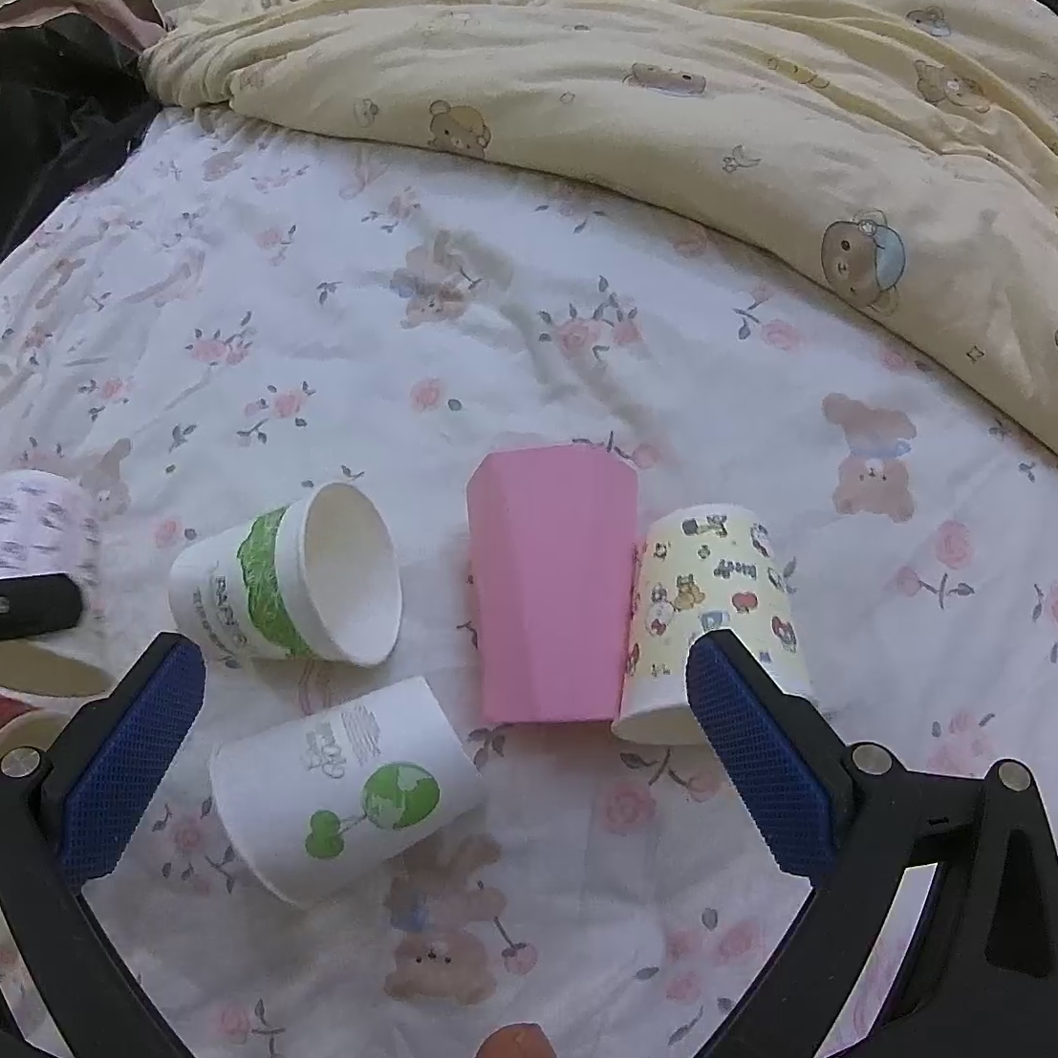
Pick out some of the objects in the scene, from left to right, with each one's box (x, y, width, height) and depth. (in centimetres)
- white paper cup: [168, 482, 234, 184], 20.1 cm
- white paper cup: [210, 677, 275, 230], 15.9 cm
- pink plastic cup: [467, 444, 170, 279], 19.8 cm
- white paper cup: [613, 504, 199, 241], 17.3 cm

